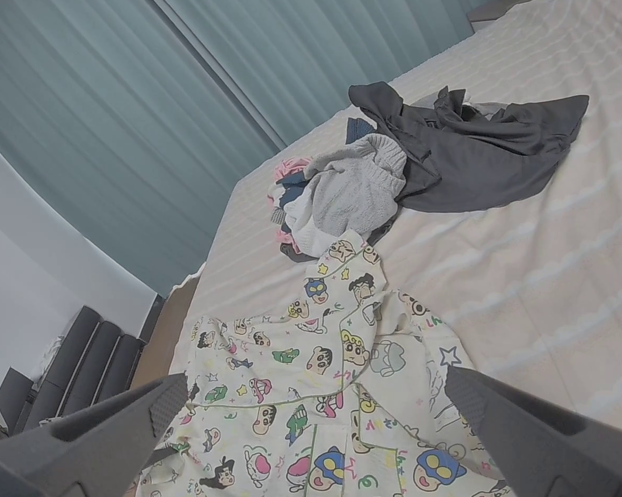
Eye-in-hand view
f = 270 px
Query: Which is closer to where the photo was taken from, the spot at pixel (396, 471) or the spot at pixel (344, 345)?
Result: the spot at pixel (396, 471)
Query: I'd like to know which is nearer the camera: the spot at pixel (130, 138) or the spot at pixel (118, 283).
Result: the spot at pixel (130, 138)
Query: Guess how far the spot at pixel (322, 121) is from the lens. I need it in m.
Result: 1.44 metres
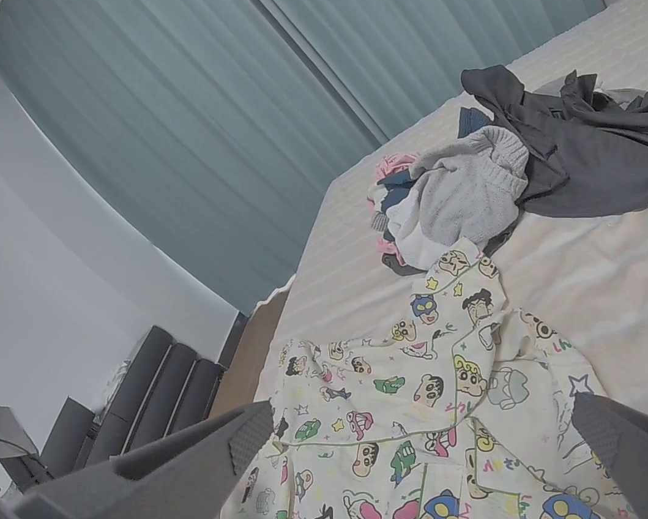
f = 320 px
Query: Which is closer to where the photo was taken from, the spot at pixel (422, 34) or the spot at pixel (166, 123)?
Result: the spot at pixel (422, 34)
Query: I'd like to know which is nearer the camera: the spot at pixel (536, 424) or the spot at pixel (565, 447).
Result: the spot at pixel (565, 447)
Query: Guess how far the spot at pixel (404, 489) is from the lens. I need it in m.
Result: 0.27 metres
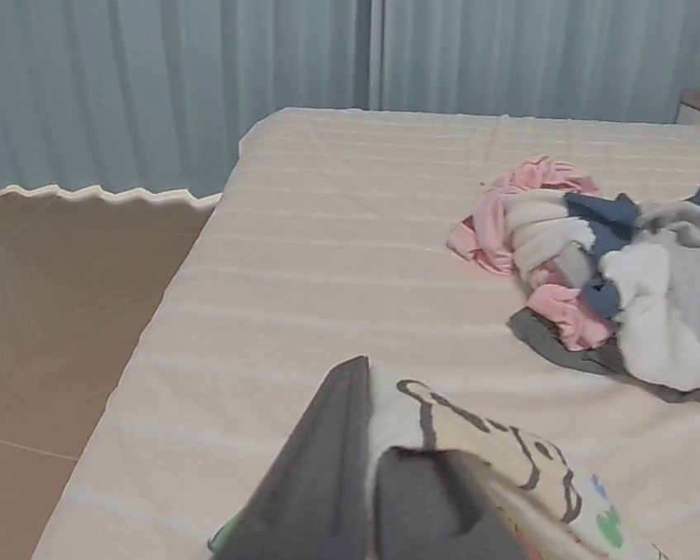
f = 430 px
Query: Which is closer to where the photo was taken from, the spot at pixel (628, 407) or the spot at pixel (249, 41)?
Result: the spot at pixel (628, 407)
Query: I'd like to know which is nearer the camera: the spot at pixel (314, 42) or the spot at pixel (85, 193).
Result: the spot at pixel (314, 42)
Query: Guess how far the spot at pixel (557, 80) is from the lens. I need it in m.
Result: 1.30 metres
